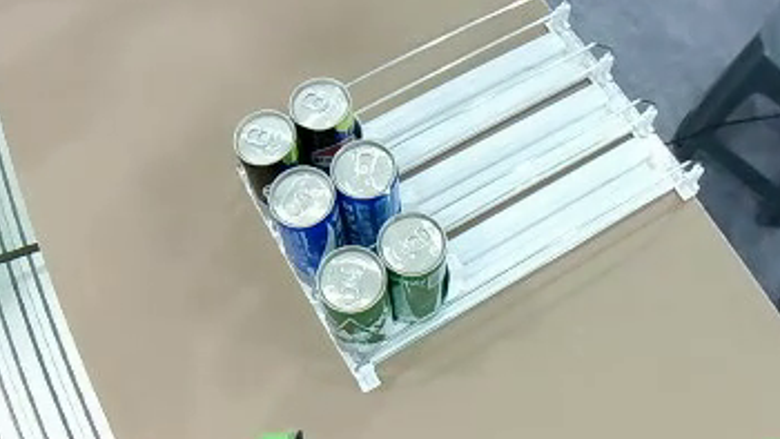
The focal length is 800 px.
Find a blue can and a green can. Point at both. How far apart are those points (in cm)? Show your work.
Blue can: pixel (362, 170), depth ≈ 60.9 cm
Green can: pixel (411, 237), depth ≈ 59.2 cm
Offset in the image plane ≈ 6.5 cm
Depth offset = 60.9 − 59.2 = 1.7 cm
Distance = √(offset in the image plane² + depth offset²) = √(6.5² + 1.7²) = 6.7 cm
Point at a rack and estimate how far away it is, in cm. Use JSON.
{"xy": [524, 152], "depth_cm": 78.3}
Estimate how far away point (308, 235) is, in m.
0.60
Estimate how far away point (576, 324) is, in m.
0.72
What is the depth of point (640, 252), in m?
0.76
